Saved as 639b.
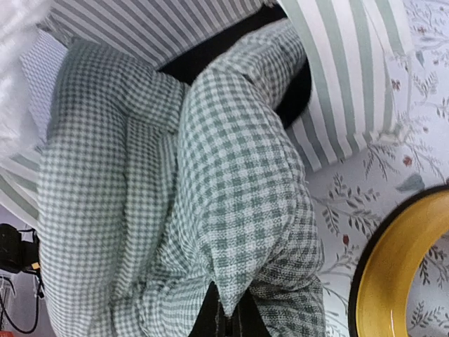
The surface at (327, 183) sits 23.1 centimeters from the camera.
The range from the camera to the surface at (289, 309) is 8.9 centimeters.
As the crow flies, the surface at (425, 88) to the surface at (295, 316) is 29.0 centimeters.
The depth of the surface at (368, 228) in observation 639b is 19.6 centimeters.
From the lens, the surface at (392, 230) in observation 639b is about 18.0 centimeters away.
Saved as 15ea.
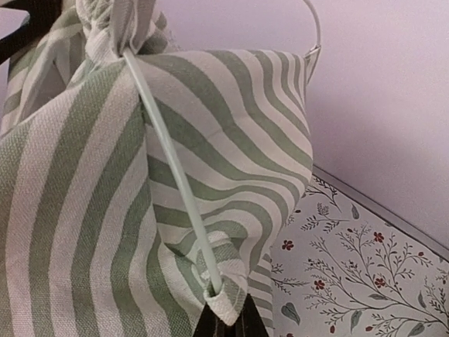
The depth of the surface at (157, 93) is 7.0 centimeters.
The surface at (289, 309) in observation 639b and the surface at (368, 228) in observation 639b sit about 15.3 centimeters from each other.
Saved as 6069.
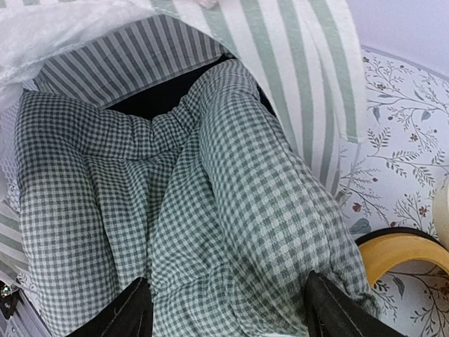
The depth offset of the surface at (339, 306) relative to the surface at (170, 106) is -33.3 centimeters.
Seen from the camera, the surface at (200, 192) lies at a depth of 19.4 centimeters.
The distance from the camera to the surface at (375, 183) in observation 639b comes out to 20.7 centimeters.
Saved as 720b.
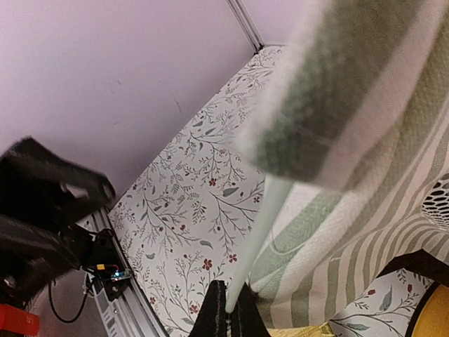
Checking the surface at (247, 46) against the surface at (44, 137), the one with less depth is the surface at (44, 137).
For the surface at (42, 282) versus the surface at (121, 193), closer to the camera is the surface at (42, 282).
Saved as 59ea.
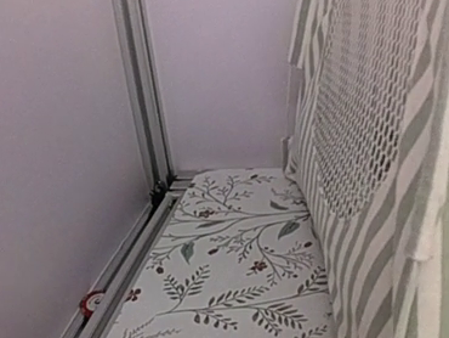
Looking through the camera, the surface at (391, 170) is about 18.1 centimeters away.
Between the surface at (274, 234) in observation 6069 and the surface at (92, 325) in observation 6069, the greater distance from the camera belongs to the surface at (274, 234) in observation 6069.
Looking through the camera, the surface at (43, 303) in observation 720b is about 52.3 centimeters away.
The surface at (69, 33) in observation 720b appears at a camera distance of 43.0 centimeters.
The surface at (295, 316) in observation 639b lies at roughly 8.8 centimeters from the camera.
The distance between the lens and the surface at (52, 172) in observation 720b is 10.5 centimeters.
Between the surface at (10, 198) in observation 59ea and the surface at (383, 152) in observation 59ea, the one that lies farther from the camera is the surface at (10, 198) in observation 59ea.
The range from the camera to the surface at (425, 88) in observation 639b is 20.8 centimeters.
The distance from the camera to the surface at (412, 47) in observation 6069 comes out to 33.2 centimeters.
